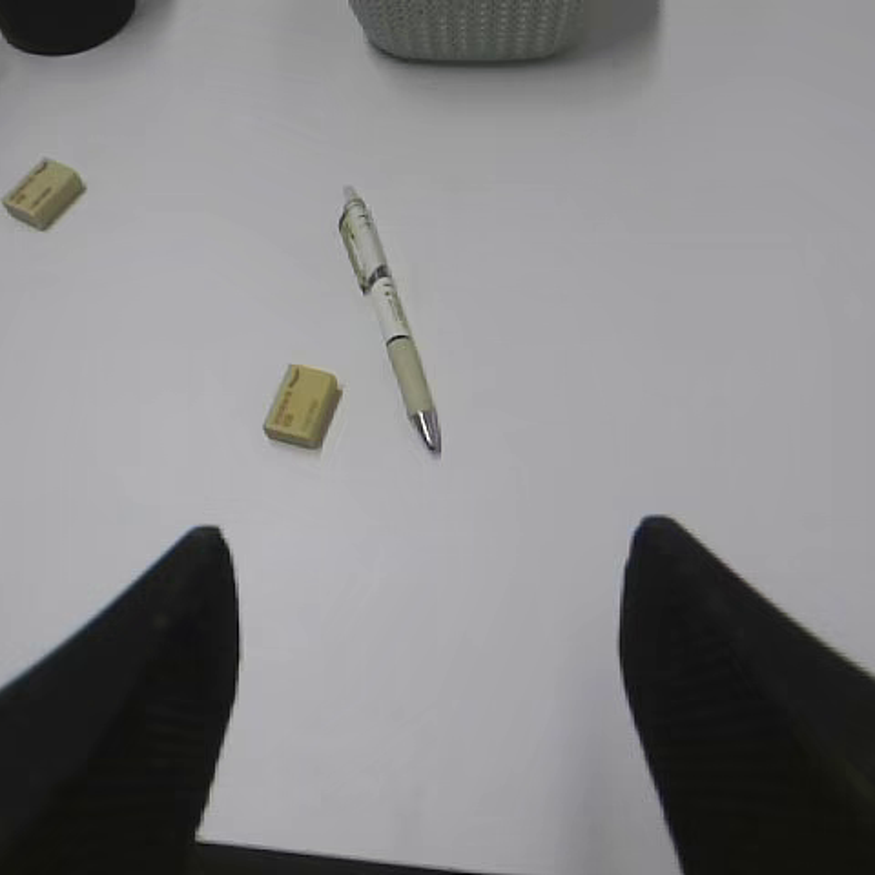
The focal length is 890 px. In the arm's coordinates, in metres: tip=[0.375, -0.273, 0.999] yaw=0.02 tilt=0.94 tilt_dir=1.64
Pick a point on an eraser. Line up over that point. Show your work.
Eraser: pixel (298, 420)
Spot straight below the gripper: (464, 785)
Error right in the picture ≈ -0.063 m
Error up in the picture ≈ 0.139 m
Picture right, in the arm's axes = (cos(yaw), sin(yaw)) = (cos(0.02), sin(0.02)) = (1.000, 0.020)
Picture up, in the arm's axes = (-sin(yaw), cos(yaw)) = (-0.020, 1.000)
Move = error right × picture right + error up × picture up = -0.063 × (1.000, 0.020) + 0.139 × (-0.020, 1.000) = (-0.066, 0.138) m
Target = tip + move = (0.375, -0.273) + (-0.066, 0.138) = (0.309, -0.135) m
Distance to move = √((-0.066)² + 0.138²) = 0.153 m
Lined up to begin with (within 0.02 m)? 0.153 ≥ 0.02, so no
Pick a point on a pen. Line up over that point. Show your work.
Pen: pixel (361, 241)
Spot straight below the gripper: (464, 785)
Error right in the picture ≈ -0.039 m
Error up in the picture ≈ 0.234 m
Picture right, in the arm's axes = (cos(yaw), sin(yaw)) = (cos(0.02), sin(0.02)) = (1.000, 0.020)
Picture up, in the arm's axes = (-sin(yaw), cos(yaw)) = (-0.020, 1.000)
Move = error right × picture right + error up × picture up = -0.039 × (1.000, 0.020) + 0.234 × (-0.020, 1.000) = (-0.044, 0.233) m
Target = tip + move = (0.375, -0.273) + (-0.044, 0.233) = (0.331, -0.040) m
Distance to move = √((-0.044)² + 0.233²) = 0.237 m
Lined up to begin with (within 0.02 m)? 0.237 ≥ 0.02, so no
